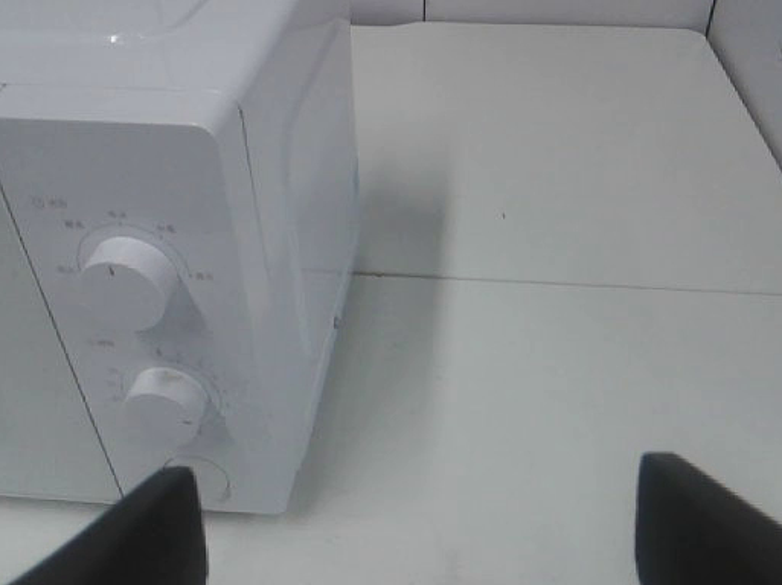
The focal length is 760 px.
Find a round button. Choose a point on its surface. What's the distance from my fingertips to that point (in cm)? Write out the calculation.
Where the fingertips would meet: at (410, 510), depth ≈ 12.0 cm
Round button: at (128, 276), depth ≈ 29.3 cm
Ahead = object depth − fingertip depth = 29.3 − 12.0 = 17.3 cm
Right of the fingertips ≈ -10.8 cm
Down from the fingertips ≈ -4.5 cm
Total distance = √(ahead² + right² + down²) = √(17.3² + (-10.8)² + (-4.5)²) = 20.9 cm
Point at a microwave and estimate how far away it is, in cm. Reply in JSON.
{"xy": [139, 162], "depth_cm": 26.9}
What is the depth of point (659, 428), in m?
0.477
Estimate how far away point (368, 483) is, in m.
0.439
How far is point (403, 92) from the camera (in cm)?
80.4
